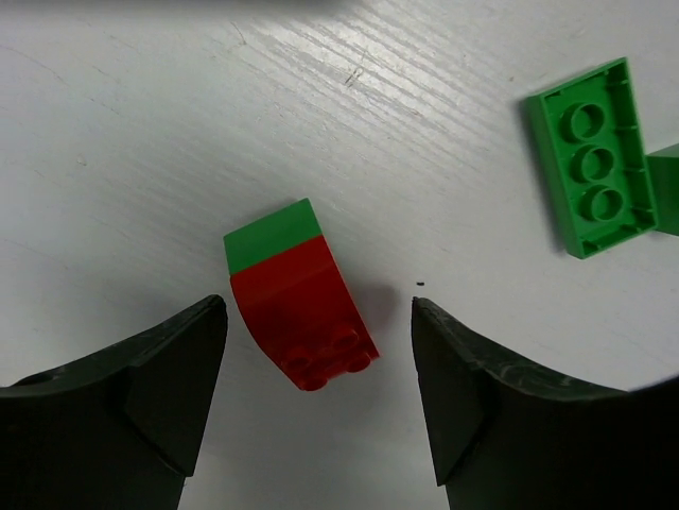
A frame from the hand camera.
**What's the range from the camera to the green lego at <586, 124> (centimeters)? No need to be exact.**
15cm, roughly.

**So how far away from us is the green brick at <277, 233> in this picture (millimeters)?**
Its depth is about 138mm.

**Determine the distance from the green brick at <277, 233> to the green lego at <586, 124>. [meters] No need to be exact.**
I get 0.12m.

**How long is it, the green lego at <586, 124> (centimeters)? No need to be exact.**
close to 6cm

